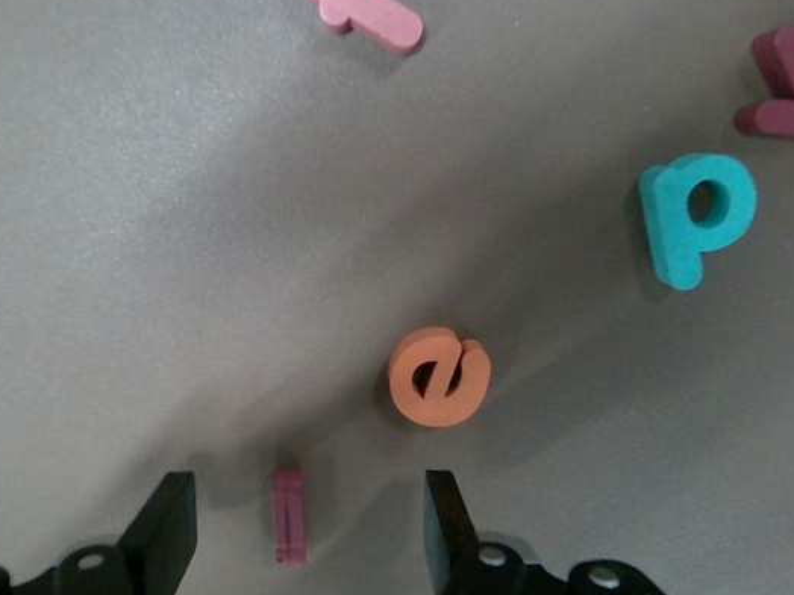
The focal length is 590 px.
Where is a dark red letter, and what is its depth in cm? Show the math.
Pixel: (788, 79)
Edges: (780, 29), (780, 137)
Apparent span = 137 - 29 = 108 px
Real span ≈ 2.5 cm
Distance from the camera = focal length × real span / apparent span = 590 × 2.5 / 108 = 13.7 cm
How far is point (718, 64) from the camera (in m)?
0.142
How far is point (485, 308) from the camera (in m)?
0.155
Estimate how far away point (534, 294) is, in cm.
15.4
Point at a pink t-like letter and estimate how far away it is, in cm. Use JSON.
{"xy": [359, 0], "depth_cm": 13.2}
